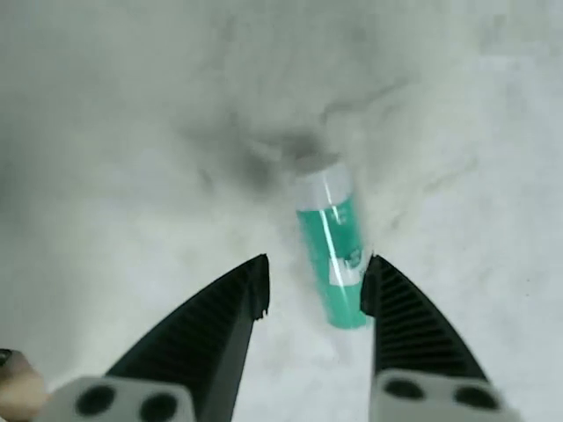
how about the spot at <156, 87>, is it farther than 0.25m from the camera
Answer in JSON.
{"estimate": false}
